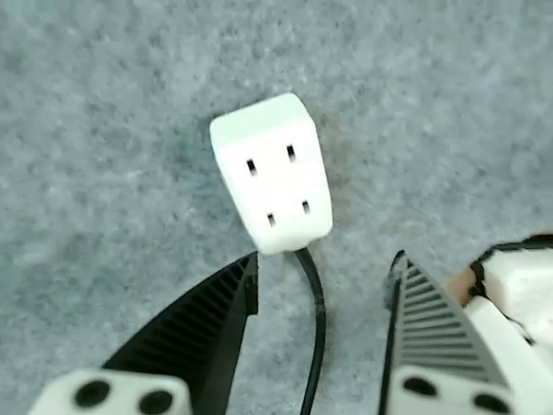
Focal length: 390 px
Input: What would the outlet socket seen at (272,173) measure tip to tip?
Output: 49 mm
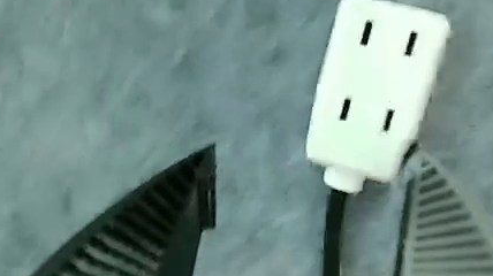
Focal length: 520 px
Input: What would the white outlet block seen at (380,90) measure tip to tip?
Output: 47 mm
